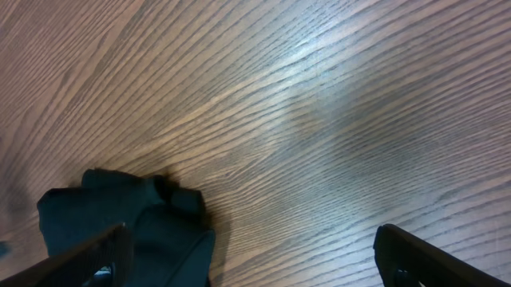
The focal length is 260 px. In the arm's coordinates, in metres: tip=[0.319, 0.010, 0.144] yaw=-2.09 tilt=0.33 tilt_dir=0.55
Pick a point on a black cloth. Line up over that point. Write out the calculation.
Black cloth: pixel (160, 210)
Spot straight below the gripper: (302, 137)
Error right in the image ≈ -0.137 m
Error up in the image ≈ -0.081 m
Image right, in the arm's axes = (cos(yaw), sin(yaw)) = (cos(-2.09), sin(-2.09)) = (-0.496, -0.868)
Image up, in the arm's axes = (-sin(yaw), cos(yaw)) = (0.868, -0.496)
Move = error right * image right + error up * image up = -0.137 * (-0.496, -0.868) + (-0.081) * (0.868, -0.496) = (-0.002, 0.159) m
Target = tip + move = (0.319, 0.010) + (-0.002, 0.159) = (0.317, 0.169) m
Length of the move = sqrt((-0.002)^2 + 0.159^2) = 0.159 m
Already lined up (within 0.02 m)? 0.159 >= 0.02, so no
